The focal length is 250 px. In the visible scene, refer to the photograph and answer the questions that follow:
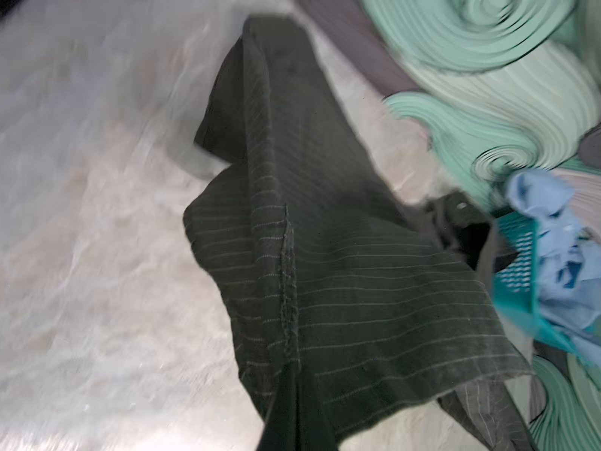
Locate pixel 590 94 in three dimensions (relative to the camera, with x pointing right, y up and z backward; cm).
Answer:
(43.7, 18.4, -39.8)

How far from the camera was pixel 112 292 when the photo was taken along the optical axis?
23.0 centimetres

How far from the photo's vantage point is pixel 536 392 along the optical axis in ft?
2.322

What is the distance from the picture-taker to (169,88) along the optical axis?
0.924ft

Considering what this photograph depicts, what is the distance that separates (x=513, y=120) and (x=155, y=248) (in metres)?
0.604

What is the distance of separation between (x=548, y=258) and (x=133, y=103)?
0.862 meters

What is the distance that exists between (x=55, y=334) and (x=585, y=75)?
0.703m

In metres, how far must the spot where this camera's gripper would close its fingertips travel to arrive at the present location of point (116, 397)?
0.229

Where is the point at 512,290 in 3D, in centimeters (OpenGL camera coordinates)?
(43.5, -12.5, -52.8)

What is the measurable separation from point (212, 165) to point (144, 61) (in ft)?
0.399

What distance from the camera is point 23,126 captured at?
0.213 metres

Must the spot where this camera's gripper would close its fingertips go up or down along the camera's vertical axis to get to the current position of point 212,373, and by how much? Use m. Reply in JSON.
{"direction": "down", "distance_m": 0.096}

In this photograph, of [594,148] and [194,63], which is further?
[594,148]

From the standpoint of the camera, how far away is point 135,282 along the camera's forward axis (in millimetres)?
241

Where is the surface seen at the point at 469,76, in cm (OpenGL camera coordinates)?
(27.8, 22.9, -42.9)

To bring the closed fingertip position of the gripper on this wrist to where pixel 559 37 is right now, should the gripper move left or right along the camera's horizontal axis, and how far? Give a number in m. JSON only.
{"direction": "right", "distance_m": 0.352}

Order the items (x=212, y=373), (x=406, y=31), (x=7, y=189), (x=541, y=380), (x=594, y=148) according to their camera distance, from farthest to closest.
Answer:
(x=541, y=380) > (x=594, y=148) > (x=406, y=31) > (x=212, y=373) > (x=7, y=189)

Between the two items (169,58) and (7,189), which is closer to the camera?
(7,189)

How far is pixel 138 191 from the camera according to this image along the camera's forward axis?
252mm

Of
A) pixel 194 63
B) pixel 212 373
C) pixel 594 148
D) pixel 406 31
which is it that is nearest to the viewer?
pixel 212 373

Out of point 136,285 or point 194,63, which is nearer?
point 136,285

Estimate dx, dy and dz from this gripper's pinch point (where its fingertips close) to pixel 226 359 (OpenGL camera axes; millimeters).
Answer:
(-79, -86, -183)

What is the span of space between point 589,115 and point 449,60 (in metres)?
0.238

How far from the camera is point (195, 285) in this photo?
0.269 m

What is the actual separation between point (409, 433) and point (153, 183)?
1.685 feet

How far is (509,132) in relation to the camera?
0.487 m

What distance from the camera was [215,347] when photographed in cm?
27.2
